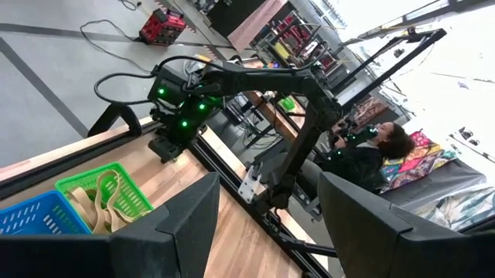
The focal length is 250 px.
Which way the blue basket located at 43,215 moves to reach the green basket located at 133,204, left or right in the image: right.
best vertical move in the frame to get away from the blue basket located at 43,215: up
